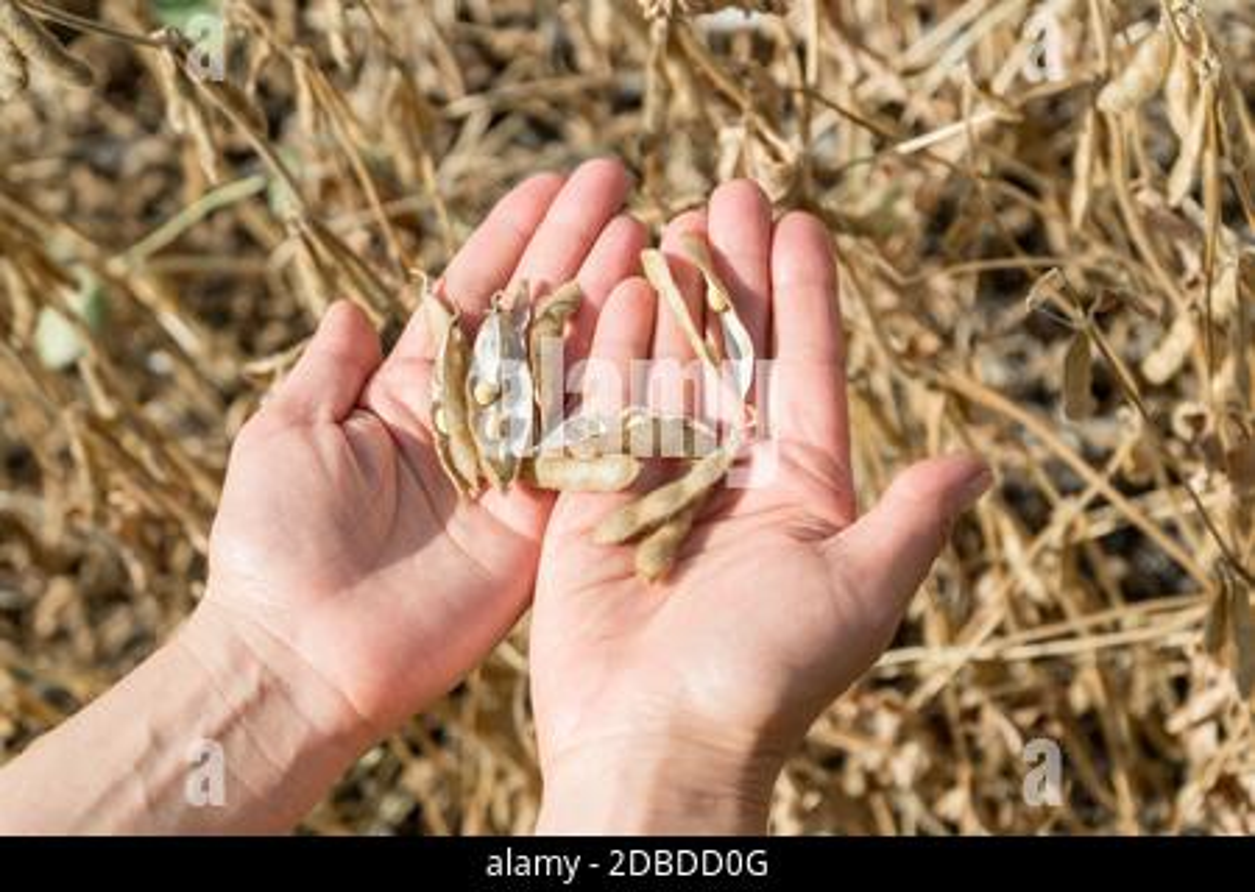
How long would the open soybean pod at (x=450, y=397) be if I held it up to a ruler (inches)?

2.1 inches

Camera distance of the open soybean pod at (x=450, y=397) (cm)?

78.3 centimetres

